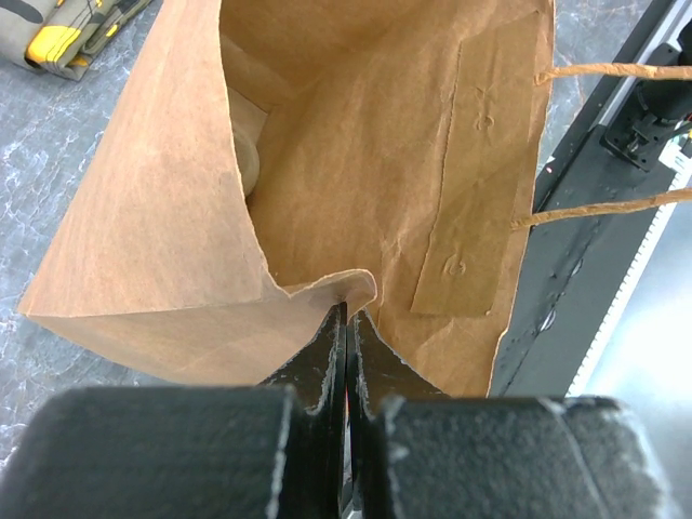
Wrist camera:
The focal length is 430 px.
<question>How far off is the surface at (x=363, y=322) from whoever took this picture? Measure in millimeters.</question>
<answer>About 123 mm.</answer>
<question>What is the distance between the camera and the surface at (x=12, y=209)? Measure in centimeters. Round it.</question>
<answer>Depth: 38 cm.</answer>
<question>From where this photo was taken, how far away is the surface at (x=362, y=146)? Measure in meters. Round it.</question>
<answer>It's roughly 0.27 m from the lens.</answer>
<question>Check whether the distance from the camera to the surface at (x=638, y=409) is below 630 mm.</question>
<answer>Yes.</answer>
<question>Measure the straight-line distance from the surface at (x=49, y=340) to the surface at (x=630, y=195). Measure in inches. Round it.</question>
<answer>Around 24 in.</answer>
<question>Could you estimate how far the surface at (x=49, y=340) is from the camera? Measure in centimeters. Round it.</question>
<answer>That's 36 cm.</answer>
